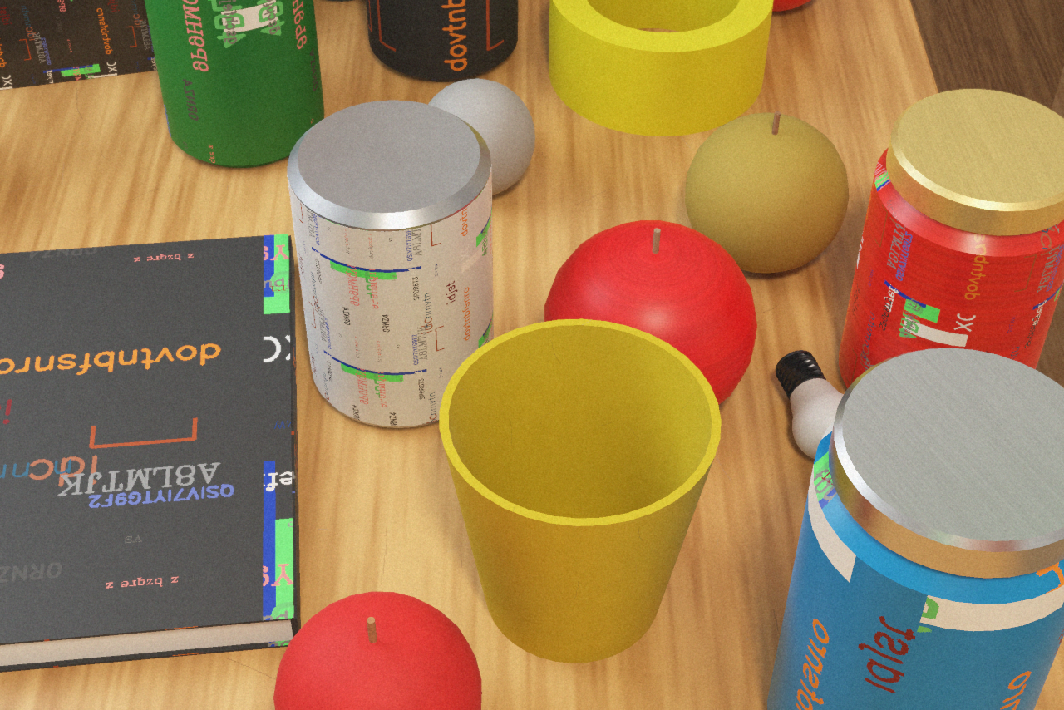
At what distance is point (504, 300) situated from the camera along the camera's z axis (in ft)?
2.288

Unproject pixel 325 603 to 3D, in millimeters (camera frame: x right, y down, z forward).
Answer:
(-74, 89, 584)

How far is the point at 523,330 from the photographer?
55.2 centimetres

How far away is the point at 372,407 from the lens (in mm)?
633

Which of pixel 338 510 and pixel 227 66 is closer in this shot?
pixel 338 510

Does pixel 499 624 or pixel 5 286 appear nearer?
pixel 499 624

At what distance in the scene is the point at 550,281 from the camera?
2.317 feet

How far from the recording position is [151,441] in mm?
616

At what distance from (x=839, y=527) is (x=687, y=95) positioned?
14.13 inches

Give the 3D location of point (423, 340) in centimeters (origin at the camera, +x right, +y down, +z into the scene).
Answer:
(-4.0, -0.5, 60.8)

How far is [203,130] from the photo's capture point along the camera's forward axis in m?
0.740

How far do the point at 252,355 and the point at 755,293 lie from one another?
0.215 m

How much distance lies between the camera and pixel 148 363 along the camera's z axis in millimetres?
646

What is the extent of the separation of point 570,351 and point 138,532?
0.555 feet

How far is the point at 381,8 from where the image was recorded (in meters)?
0.786

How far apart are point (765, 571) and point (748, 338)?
0.087 meters
